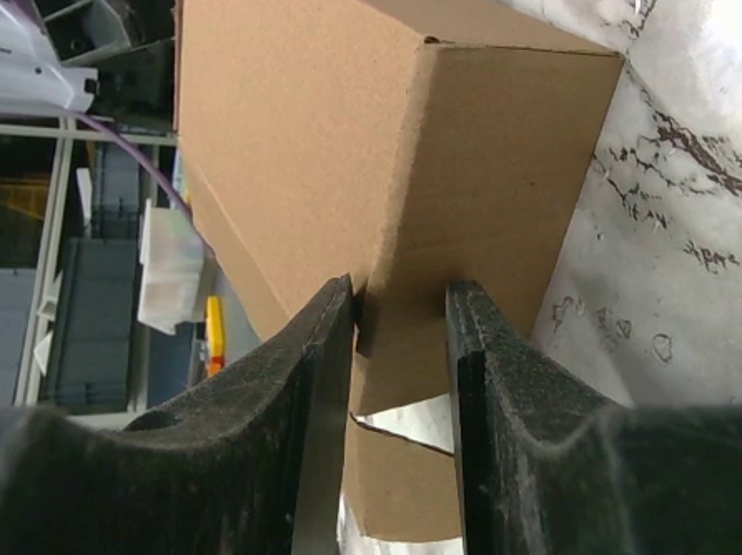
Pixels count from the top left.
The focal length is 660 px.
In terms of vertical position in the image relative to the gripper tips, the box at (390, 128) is further up.
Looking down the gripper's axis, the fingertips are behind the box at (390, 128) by 1.3 cm.
